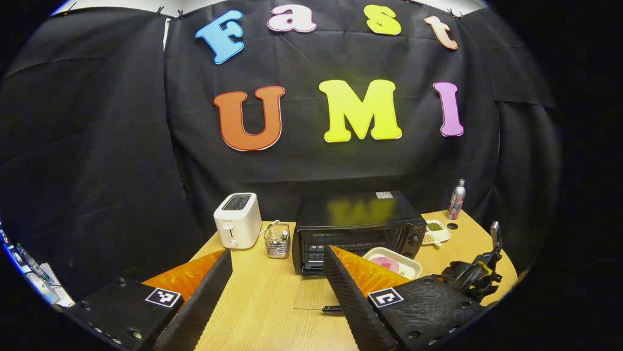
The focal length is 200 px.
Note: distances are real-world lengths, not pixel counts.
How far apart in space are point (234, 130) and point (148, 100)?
41.5 cm

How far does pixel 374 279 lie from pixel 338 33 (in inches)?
36.30

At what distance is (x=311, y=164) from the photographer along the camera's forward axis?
0.76 m

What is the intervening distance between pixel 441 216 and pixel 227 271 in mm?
825

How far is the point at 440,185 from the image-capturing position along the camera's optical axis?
2.570 feet

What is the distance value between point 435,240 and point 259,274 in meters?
0.56

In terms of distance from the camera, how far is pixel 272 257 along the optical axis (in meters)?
0.53

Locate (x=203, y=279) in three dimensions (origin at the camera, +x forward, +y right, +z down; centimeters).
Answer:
(8.5, -5.9, 7.0)

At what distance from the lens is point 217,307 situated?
32.5cm

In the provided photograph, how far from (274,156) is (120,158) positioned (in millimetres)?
612

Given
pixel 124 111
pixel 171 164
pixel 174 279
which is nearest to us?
pixel 174 279

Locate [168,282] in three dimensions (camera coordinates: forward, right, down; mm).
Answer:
(72, -77, 72)

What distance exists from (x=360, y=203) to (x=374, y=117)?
1.420ft

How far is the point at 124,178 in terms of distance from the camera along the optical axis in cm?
46.0

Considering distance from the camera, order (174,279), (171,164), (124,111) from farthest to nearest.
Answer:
1. (171,164)
2. (124,111)
3. (174,279)

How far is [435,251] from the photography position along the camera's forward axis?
48.5 cm

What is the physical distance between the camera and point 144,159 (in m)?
0.54

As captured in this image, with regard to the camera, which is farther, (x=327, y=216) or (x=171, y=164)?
(x=171, y=164)

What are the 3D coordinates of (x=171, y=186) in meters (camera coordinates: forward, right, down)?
(0.666, -0.580, 0.061)

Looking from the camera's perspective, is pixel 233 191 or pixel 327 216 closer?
pixel 327 216

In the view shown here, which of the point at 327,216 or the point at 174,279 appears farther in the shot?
the point at 327,216

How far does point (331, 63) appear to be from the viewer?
675 millimetres

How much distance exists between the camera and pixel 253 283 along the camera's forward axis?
1.404ft
